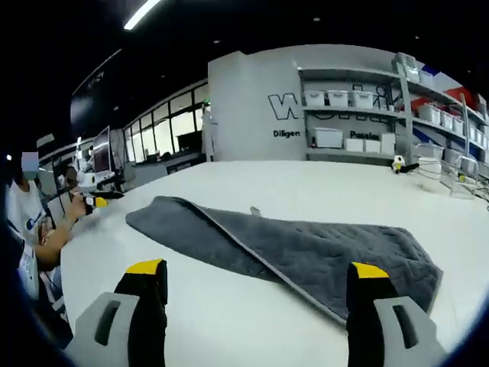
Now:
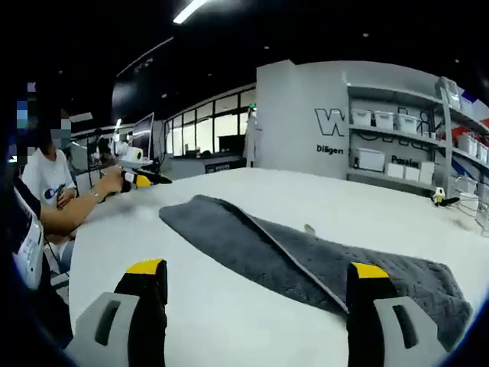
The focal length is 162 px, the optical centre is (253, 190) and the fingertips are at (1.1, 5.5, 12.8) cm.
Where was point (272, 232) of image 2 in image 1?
[220, 219]
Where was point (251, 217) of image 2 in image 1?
[202, 209]
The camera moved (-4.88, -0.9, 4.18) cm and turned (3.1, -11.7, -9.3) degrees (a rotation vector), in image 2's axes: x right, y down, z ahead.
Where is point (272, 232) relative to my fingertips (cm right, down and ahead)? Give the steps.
In image 1: (220, 219)
Lens distortion: small
Without the rotation = (220, 219) rotated by (-3.1, 11.7, 9.3) degrees = (248, 224)
Parallax in x = 248 - 272 = -24 px
Pixels from centre = 248 - 253 = -5 px
Depth = (focal length * move right - pixels from centre * move ahead) / parallax = (162 * (-4.88) - (-5) * 4.18) / (-24) = (-790.56 - (-20.9)) / (-24) = -769.66 / (-24) = 32.1 cm
Right of the camera ≈ 3.9 cm
Down from the camera ≈ 8.5 cm
Offset = (right, down, depth) - fingertips = (3.9, 8.5, 32.1) - (1.1, 5.5, 12.8) = (2.8, 3.0, 19.3) cm
Would closing now pinch that exact spot? no
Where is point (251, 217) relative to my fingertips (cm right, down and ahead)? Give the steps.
In image 1: (202, 209)
Lens distortion: too large to triangulate
Depth ≈ 38.5 cm
Right of the camera ≈ -0.3 cm
Down from the camera ≈ 6.5 cm
Offset = (right, down, depth) - fingertips = (-0.3, 6.5, 38.5) - (1.1, 5.5, 12.8) = (-1.4, 1.0, 25.7) cm
Would closing now pinch that exact spot? no
